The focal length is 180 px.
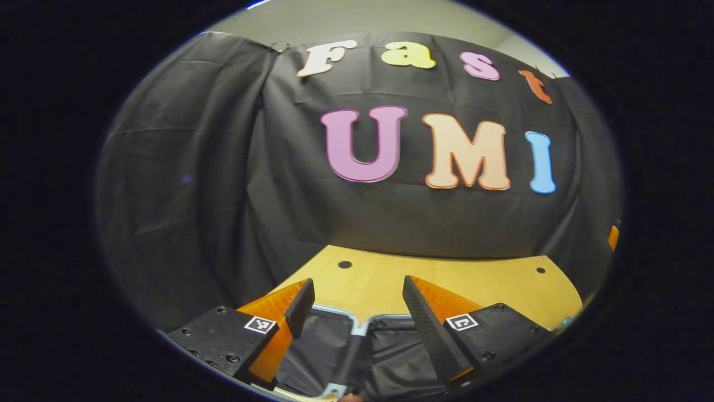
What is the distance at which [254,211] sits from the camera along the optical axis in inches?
30.19

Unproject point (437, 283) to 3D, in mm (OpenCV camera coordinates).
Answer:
(263, 290, 483)

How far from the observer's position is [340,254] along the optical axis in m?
0.706

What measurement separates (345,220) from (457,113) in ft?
2.143

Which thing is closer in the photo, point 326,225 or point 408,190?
point 408,190

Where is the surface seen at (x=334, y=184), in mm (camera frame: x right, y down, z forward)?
(-84, -89, 696)

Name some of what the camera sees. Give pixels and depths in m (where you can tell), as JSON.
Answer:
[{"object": "tabletop", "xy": [474, 280], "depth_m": 0.464}, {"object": "suitcase", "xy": [385, 357]}]

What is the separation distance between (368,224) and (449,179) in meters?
0.362

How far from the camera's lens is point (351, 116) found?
1.940ft

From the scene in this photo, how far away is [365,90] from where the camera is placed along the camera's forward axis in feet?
1.844

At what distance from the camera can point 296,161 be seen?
0.722 metres

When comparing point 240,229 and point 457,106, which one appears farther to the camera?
point 240,229

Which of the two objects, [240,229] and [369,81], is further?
[240,229]

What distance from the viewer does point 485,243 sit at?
56.3cm

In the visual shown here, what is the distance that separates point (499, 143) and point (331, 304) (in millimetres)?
811

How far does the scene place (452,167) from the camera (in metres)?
0.537

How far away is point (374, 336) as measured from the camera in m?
0.277

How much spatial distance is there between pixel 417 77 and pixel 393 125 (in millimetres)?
286
